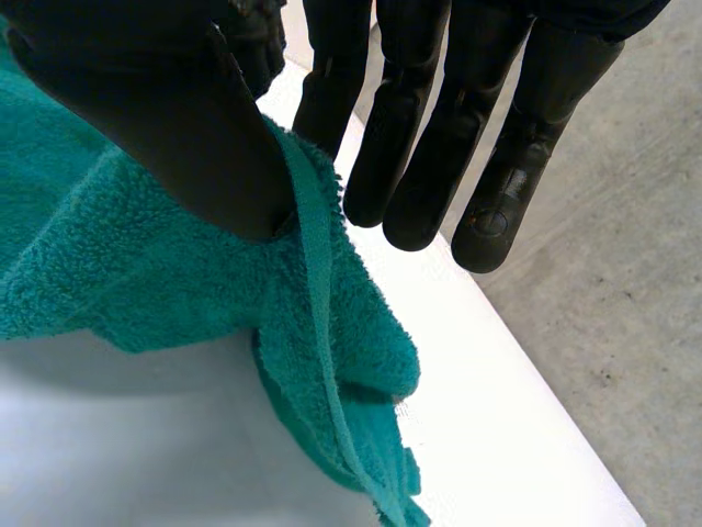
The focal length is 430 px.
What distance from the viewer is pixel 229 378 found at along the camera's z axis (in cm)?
26.3

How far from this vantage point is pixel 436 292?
0.574m

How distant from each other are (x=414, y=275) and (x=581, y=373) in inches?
11.82

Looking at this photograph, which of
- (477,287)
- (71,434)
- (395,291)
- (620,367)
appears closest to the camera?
(71,434)

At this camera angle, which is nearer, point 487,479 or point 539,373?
point 487,479

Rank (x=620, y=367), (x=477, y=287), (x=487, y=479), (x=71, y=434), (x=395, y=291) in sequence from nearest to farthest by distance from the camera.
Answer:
(x=71, y=434) → (x=487, y=479) → (x=395, y=291) → (x=620, y=367) → (x=477, y=287)

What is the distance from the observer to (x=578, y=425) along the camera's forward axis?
62.0 centimetres

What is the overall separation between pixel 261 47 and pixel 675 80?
0.592 meters

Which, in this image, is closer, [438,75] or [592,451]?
[592,451]

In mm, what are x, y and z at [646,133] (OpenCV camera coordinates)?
(418, -176, 597)

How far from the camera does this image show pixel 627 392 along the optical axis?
588 millimetres

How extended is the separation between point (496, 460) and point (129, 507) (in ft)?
1.088

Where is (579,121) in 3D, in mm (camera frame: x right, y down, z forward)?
(353, -210, 651)

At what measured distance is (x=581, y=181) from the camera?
644mm

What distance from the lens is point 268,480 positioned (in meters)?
0.236

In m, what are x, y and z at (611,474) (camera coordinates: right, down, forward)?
(0.365, 0.296, 0.590)

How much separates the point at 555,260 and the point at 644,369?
0.613ft

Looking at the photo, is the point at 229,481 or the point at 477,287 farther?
the point at 477,287

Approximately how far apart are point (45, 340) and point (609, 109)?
72.4 centimetres

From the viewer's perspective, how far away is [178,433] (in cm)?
22.0

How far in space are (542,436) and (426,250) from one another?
0.292 m

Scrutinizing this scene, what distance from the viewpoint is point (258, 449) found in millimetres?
245

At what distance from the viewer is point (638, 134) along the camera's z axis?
0.602 m
